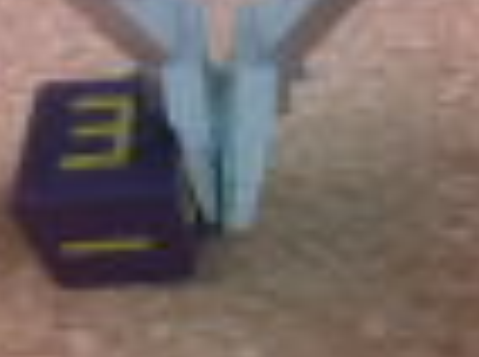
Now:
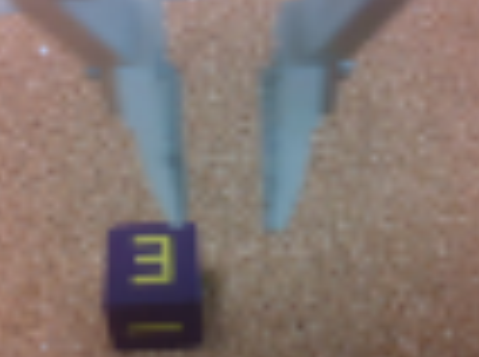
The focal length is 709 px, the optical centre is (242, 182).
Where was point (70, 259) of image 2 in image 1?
out of view
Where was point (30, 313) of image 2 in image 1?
out of view
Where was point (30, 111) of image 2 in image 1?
out of view
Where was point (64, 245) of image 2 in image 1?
out of view
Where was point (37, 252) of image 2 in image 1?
out of view
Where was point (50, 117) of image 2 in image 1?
out of view
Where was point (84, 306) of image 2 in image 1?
out of view
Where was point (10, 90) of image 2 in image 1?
out of view
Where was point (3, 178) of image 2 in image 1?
out of view
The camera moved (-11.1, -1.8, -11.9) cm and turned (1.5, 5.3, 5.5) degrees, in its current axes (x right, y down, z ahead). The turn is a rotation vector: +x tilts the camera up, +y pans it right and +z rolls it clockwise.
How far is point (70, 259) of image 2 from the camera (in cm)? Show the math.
Match in image 1: out of view, so can't triangulate
Estimated depth ≈ 30.2 cm
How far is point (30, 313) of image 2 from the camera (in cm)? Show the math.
Match in image 1: out of view, so can't triangulate
Estimated depth ≈ 28.5 cm
